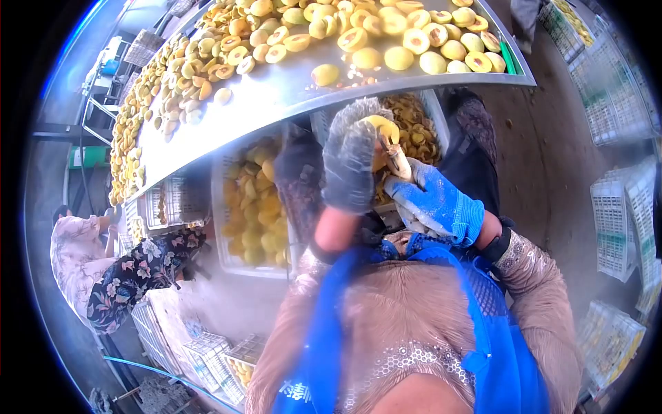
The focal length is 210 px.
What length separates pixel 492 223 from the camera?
0.217 meters

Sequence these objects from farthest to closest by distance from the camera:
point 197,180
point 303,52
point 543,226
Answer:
point 197,180 → point 543,226 → point 303,52

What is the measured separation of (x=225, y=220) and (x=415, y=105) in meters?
0.792

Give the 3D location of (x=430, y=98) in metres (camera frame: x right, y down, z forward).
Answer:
(0.238, -0.329, 0.525)

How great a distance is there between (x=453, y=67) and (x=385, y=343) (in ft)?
1.673

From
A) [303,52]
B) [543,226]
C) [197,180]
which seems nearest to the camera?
[303,52]

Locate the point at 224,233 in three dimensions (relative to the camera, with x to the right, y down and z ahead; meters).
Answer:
(-0.486, 0.086, 0.718)

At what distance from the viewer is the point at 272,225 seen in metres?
0.641

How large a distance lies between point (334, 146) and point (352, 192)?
0.053 metres

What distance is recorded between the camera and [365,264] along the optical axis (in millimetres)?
313

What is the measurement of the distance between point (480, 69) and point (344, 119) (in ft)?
1.235

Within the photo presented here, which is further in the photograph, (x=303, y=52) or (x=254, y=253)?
(x=254, y=253)

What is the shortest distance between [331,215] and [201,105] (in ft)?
2.108

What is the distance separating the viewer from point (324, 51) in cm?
42.9

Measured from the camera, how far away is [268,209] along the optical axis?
0.638m

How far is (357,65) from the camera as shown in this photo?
40.9 cm

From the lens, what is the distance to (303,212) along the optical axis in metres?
0.399

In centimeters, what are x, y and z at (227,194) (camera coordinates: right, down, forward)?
(-47.3, -6.5, 72.3)

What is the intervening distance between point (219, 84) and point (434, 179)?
70.4cm

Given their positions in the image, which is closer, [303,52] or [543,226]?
[303,52]

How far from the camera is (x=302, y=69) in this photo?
0.445m

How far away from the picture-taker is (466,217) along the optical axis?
0.699ft
